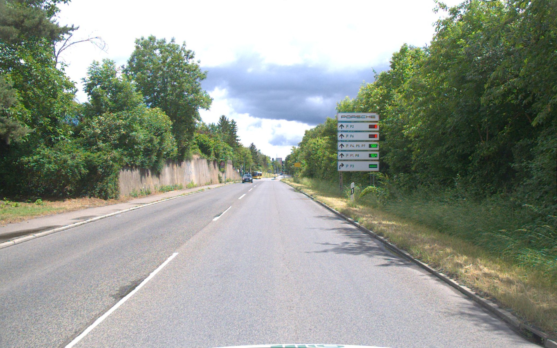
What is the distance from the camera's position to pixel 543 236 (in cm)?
907

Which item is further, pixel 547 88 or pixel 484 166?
pixel 484 166

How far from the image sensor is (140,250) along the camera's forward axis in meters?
9.68

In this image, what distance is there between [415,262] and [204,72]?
122 ft

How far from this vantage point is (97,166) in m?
22.4

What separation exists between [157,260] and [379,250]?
4296 mm

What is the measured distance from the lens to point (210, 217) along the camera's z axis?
1578 centimetres

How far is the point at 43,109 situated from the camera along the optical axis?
74.3ft

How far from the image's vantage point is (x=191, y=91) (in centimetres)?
4080

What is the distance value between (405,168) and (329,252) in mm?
17496

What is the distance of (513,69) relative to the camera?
9.92 m

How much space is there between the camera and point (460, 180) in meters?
17.1

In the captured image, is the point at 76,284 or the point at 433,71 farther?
the point at 433,71

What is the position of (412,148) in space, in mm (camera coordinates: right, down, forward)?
(6567, -1114, 23837)

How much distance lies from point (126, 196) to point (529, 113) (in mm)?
20586

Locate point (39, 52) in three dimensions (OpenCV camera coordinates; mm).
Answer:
(-10967, -5083, 21038)

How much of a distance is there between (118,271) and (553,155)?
8.79 metres

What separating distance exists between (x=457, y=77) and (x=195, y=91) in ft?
99.7

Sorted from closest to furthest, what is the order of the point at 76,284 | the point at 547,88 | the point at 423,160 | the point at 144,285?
the point at 144,285
the point at 76,284
the point at 547,88
the point at 423,160

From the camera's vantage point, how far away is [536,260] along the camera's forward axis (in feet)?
25.0

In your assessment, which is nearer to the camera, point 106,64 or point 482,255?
point 482,255

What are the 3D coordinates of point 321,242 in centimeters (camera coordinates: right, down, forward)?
(85, 151, 1033)

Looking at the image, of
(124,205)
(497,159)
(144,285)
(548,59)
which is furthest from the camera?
(124,205)
